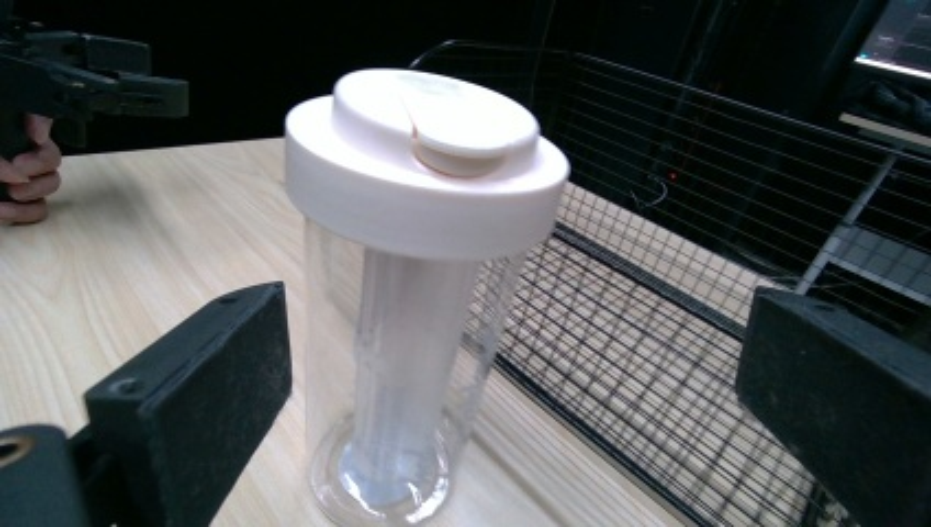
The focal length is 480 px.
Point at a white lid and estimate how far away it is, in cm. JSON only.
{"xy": [424, 170], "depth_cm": 11.5}
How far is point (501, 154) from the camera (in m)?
0.12
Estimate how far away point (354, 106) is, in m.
0.12
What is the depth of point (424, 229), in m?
0.12
